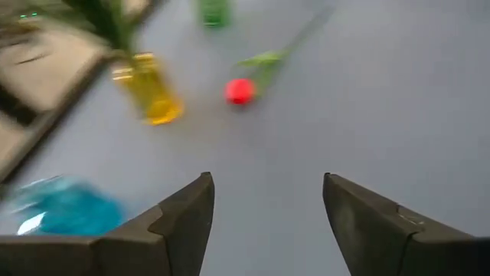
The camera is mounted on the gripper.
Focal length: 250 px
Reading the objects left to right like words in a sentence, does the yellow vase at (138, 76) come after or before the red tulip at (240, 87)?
Before
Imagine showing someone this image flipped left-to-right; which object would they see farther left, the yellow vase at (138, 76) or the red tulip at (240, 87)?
The red tulip
